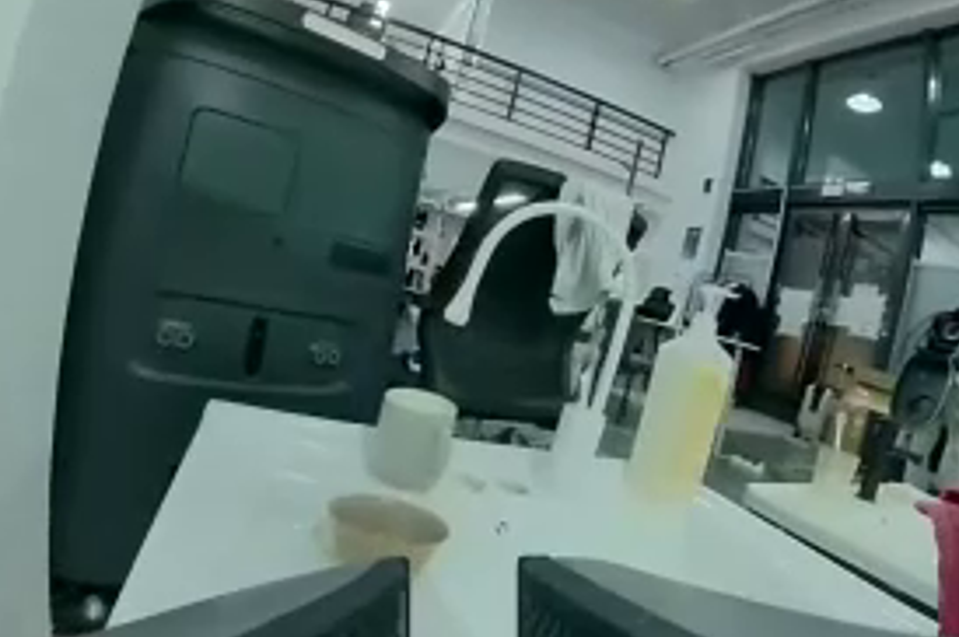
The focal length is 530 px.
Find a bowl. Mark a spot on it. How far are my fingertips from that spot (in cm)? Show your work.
Where the fingertips would meet: at (495, 552), depth ≈ 11.0 cm
Bowl: at (383, 530), depth ≈ 46.9 cm
Forward = object depth − fingertip depth = 46.9 − 11.0 = 35.9 cm
Right of the fingertips ≈ -7.9 cm
Down from the fingertips ≈ 15.3 cm
Distance = √(forward² + right² + down²) = √(35.9² + (-7.9)² + 15.3²) = 39.8 cm
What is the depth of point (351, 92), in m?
0.79
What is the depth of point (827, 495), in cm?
89.8
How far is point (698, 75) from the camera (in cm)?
706.6
